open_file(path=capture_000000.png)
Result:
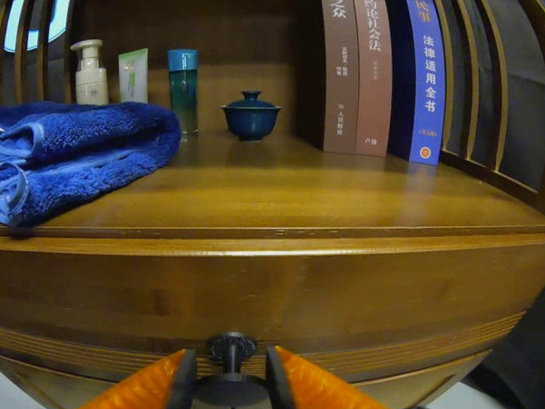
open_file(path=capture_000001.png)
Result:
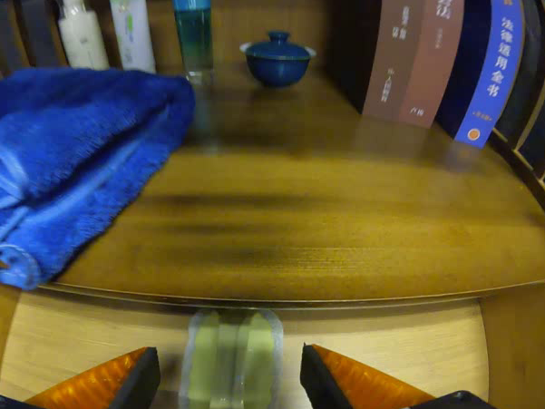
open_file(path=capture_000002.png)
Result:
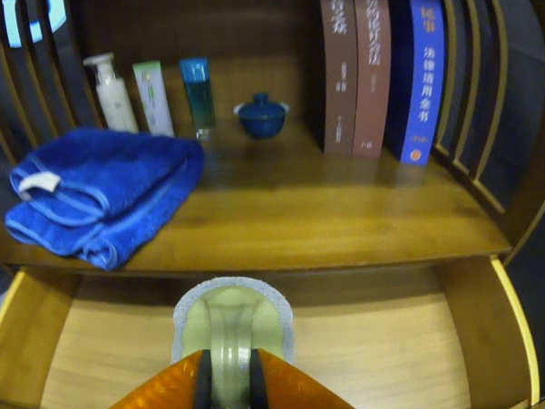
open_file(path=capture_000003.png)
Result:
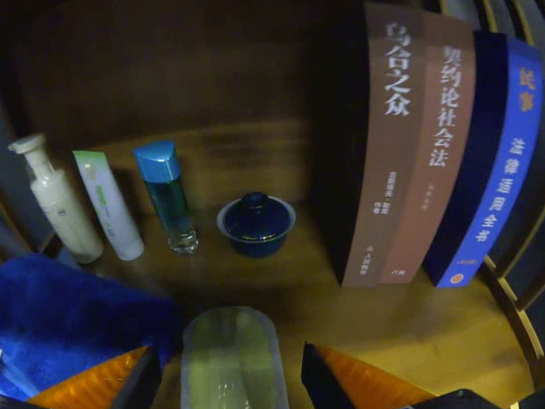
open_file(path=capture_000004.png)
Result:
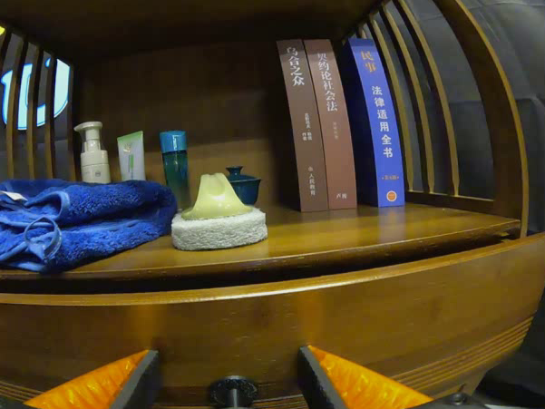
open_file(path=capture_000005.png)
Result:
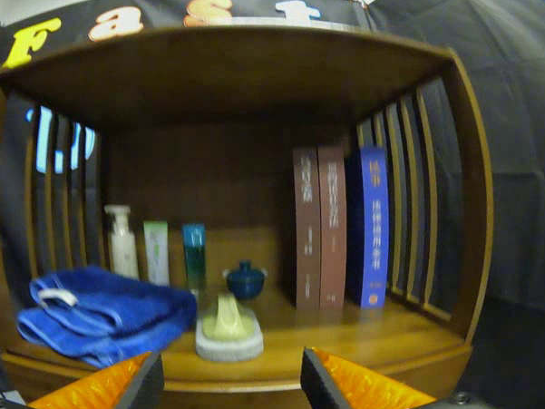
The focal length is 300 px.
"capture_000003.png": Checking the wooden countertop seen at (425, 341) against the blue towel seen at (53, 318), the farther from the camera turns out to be the wooden countertop.
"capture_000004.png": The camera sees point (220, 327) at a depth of 12 cm.
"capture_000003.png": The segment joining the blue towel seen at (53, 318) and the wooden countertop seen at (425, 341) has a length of 30 cm.
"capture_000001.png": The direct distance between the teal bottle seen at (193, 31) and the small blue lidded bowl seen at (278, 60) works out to 10 cm.
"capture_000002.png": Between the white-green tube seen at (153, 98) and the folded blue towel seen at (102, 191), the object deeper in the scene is the white-green tube.
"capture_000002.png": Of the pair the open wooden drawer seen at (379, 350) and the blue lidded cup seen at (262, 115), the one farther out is the blue lidded cup.
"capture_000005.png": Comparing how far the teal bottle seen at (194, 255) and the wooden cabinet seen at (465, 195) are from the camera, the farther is the teal bottle.
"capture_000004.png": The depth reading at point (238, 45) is 49 cm.
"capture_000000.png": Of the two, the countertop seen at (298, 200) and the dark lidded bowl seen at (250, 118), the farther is the dark lidded bowl.
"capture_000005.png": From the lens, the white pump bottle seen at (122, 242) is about 46 cm away.
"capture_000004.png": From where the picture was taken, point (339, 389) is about 9 cm away.
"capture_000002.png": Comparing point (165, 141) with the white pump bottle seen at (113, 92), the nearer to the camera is point (165, 141).
